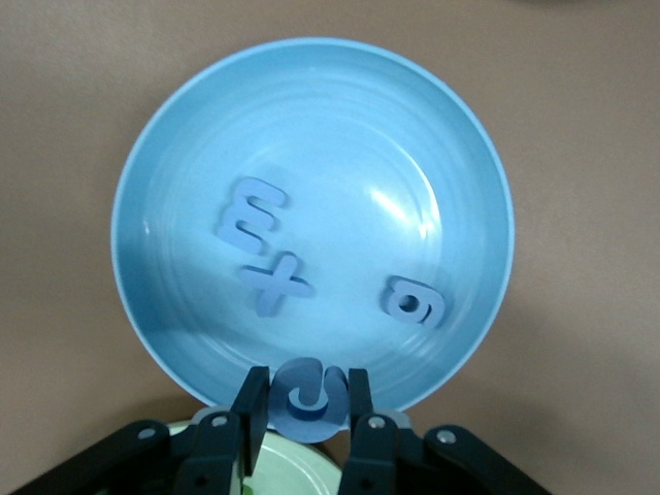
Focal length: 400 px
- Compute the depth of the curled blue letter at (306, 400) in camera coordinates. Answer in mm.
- The curled blue letter at (306, 400) is at a depth of 143 millimetres.
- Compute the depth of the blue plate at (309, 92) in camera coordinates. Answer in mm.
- The blue plate at (309, 92) is at a depth of 191 millimetres.
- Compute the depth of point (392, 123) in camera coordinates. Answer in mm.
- Point (392, 123) is at a depth of 200 millimetres.
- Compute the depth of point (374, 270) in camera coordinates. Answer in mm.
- Point (374, 270) is at a depth of 221 millimetres.
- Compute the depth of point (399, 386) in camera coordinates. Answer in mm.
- Point (399, 386) is at a depth of 222 millimetres.
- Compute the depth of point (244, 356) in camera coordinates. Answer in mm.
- Point (244, 356) is at a depth of 222 millimetres.
